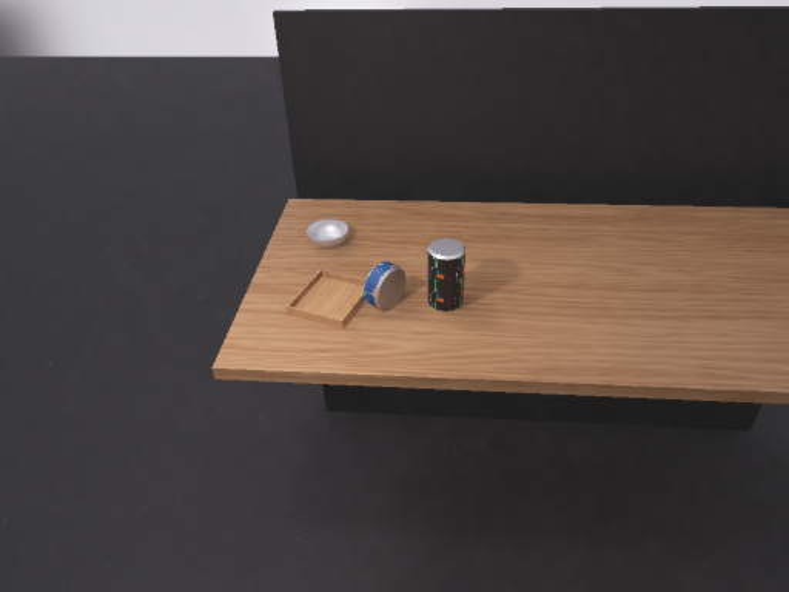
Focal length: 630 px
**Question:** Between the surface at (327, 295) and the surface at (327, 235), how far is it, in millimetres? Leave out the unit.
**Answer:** 216

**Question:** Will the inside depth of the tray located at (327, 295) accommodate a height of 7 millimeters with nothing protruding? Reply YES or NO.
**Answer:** YES.

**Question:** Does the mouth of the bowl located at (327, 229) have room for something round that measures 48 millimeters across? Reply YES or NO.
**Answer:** YES.

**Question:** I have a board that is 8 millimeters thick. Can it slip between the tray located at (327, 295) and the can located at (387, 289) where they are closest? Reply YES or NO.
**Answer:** YES.

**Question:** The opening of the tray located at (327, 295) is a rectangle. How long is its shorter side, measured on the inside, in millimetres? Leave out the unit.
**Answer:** 108

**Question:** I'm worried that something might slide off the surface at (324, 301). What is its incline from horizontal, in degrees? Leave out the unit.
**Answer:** 0

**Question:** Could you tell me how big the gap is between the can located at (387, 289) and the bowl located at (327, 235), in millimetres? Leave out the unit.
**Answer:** 180

